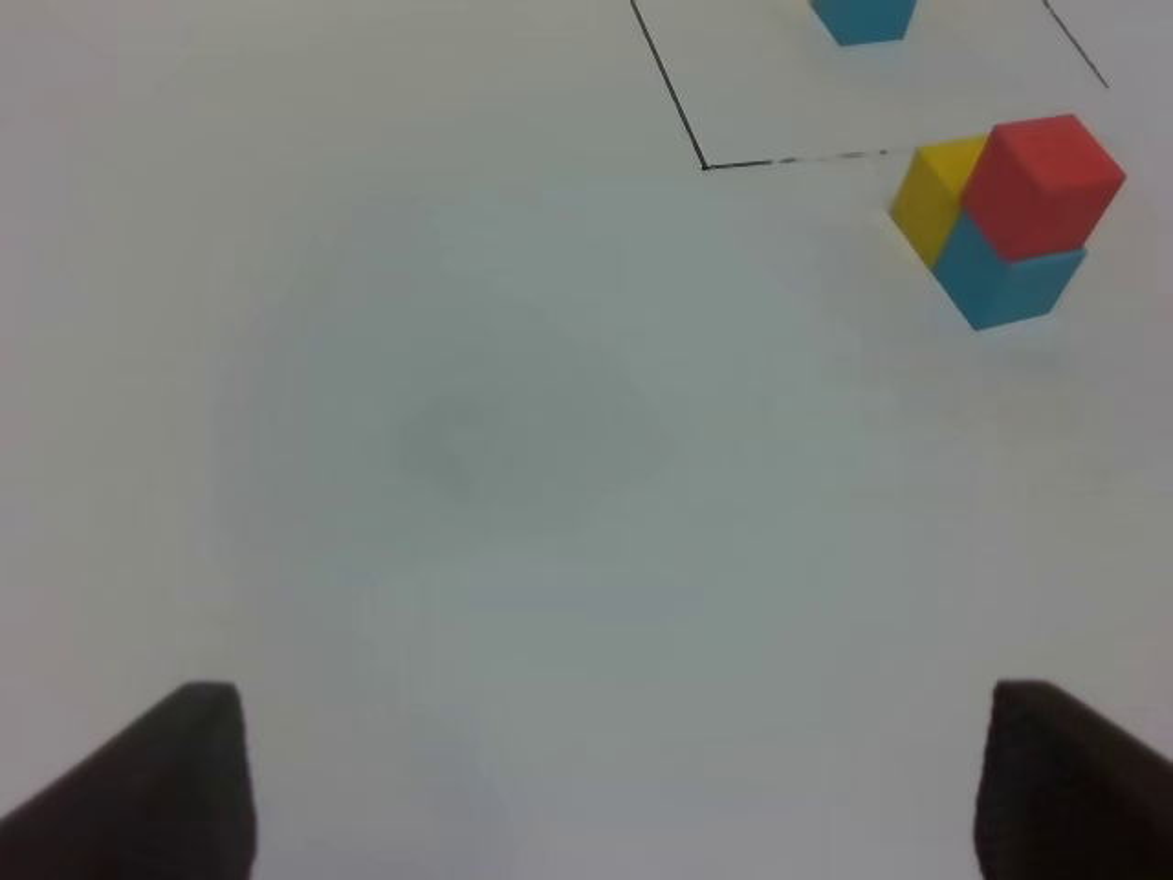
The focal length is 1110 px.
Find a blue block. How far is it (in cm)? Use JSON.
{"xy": [996, 292], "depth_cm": 47.3}
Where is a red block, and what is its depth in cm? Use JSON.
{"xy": [1045, 182], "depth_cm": 43.6}
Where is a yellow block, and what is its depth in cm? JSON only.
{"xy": [926, 209], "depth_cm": 49.5}
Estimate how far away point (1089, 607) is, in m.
0.406
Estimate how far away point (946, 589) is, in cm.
40.6
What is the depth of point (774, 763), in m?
0.364
